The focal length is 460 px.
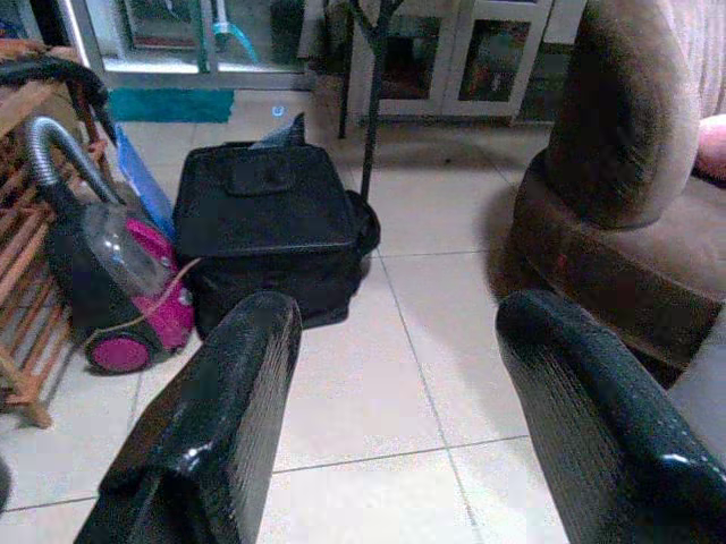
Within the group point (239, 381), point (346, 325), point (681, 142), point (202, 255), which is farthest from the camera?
point (346, 325)

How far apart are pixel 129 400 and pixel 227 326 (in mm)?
923

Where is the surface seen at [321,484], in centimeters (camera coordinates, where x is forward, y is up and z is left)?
(78.0, -36.0, 7.7)

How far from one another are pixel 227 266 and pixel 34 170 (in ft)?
1.102

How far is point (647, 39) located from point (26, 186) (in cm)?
109.8

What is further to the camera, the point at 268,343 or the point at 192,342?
the point at 192,342

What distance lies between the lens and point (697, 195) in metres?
0.866

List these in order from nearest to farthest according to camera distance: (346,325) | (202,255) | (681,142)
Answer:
(681,142), (202,255), (346,325)

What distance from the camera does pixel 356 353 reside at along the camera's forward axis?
0.993m

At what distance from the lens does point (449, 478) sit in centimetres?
80.6

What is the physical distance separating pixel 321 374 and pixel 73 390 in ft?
1.538

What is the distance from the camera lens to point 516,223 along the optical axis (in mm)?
1037

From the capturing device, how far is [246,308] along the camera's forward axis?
8.5 cm

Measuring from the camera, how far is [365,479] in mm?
793

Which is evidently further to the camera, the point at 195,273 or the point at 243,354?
the point at 195,273

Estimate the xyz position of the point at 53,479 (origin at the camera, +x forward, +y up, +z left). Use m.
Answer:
(0.748, -0.339, 0.508)

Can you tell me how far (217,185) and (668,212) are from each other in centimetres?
91.5

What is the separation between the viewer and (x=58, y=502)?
0.724 metres

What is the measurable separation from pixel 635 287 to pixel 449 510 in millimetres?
486

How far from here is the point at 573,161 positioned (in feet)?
2.835

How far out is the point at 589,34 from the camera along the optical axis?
79.4cm

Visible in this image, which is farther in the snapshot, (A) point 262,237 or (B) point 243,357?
(A) point 262,237

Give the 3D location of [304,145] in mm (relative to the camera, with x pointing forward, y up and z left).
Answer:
(1211, 328, 164)
